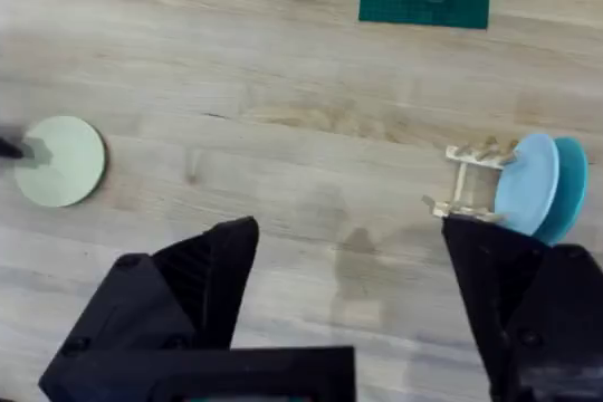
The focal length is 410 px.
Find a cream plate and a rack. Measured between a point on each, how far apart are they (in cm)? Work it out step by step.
Cream plate: pixel (63, 162), depth ≈ 51.2 cm
Rack: pixel (468, 184), depth ≈ 48.2 cm
Difference in the image plane ≈ 50.1 cm
Depth difference = 51.2 - 48.2 = 3.0 cm
Straight-line distance = √(difference in the image plane² + depth difference²) = √(50.1² + 3.0²) = 50.2 cm
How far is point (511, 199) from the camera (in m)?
0.441
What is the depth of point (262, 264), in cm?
48.5
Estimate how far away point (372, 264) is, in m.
0.479
